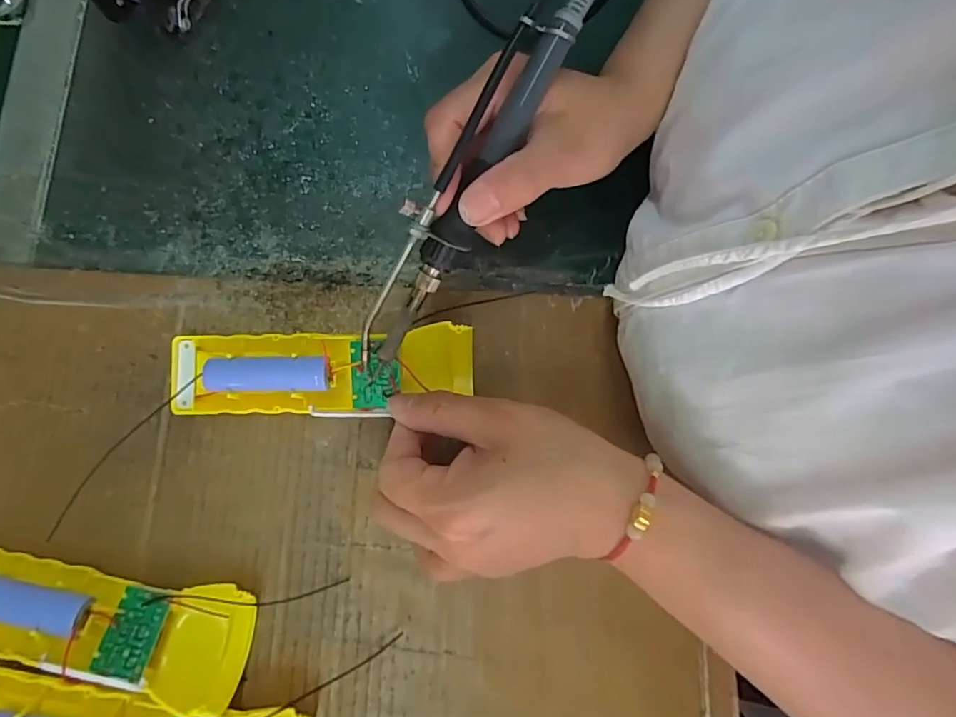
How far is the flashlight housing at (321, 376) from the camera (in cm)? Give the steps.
Endpoints: (169, 382), (473, 365)
True size ≈ 15.9 cm
Size in the image = √((473 − 169)² + (382 − 365)²) = 304 px
Focal length ≈ 530 px
Distance = focal length × true size / size in the image = 530 × 15.9 / 304 = 27.7 cm
